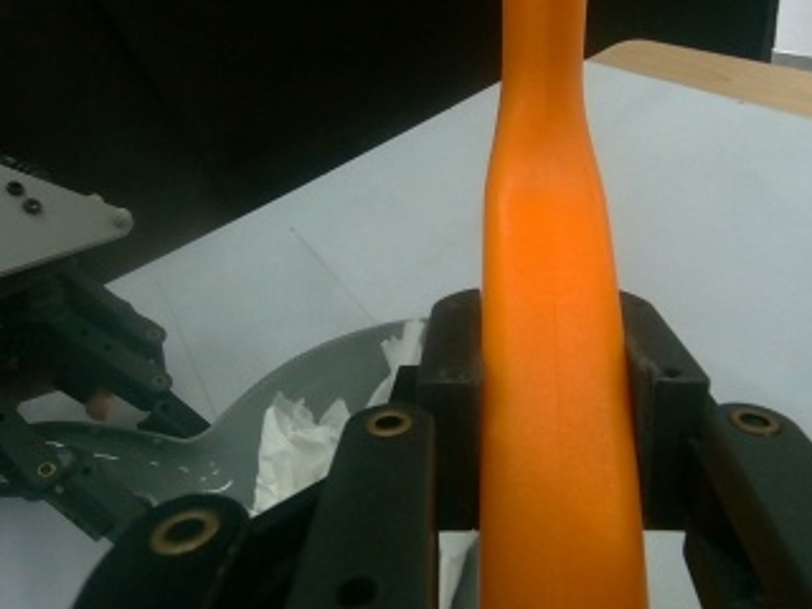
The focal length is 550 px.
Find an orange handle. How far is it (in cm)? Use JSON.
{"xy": [559, 518], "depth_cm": 7.3}
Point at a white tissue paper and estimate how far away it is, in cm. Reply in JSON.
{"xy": [300, 440], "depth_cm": 23.4}
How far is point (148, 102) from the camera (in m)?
0.901
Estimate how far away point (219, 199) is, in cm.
102.1
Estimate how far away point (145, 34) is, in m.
0.847
